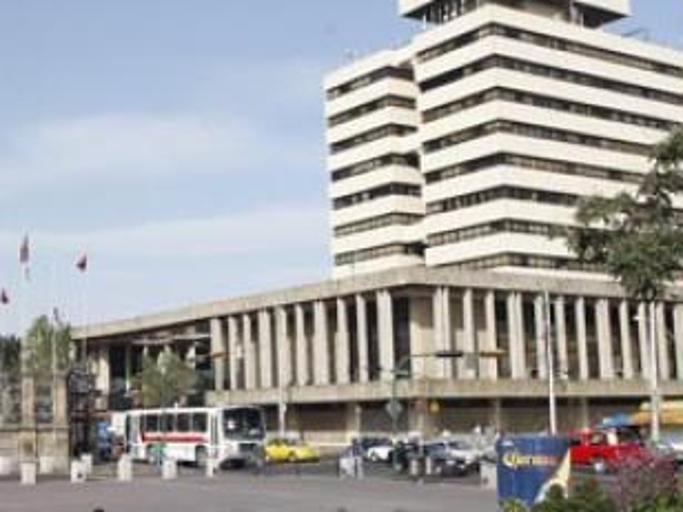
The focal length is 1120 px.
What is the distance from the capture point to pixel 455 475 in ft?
152

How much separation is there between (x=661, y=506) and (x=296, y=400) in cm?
6189

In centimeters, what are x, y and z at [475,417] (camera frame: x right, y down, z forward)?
(864, 1081, 7748)

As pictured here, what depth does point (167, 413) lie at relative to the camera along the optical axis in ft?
175

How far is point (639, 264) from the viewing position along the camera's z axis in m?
19.2

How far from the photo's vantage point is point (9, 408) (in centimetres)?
4285

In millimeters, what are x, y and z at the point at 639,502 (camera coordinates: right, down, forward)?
(3676, 3113, 15035)

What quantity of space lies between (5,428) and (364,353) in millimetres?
39058

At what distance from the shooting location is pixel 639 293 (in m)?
19.7

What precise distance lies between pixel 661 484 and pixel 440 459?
3323 centimetres

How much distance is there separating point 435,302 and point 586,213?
182 feet

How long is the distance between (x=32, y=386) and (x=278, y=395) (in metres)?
38.3

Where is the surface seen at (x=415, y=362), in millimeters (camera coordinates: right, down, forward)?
(4463, 6741, 72825)

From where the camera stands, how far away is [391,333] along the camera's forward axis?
76.3m

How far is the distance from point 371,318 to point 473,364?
8.26 m

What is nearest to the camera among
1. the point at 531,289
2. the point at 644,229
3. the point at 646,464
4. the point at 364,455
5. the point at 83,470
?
the point at 646,464

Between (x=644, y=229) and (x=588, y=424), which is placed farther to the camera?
(x=588, y=424)

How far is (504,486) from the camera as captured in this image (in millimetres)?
22125

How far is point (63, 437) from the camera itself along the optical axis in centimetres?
4279

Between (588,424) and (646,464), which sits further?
(588,424)

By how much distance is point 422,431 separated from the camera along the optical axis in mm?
69972

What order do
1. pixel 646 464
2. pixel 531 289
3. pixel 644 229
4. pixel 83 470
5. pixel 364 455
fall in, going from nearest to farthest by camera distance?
pixel 646 464 < pixel 644 229 < pixel 83 470 < pixel 364 455 < pixel 531 289

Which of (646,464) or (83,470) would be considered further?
(83,470)
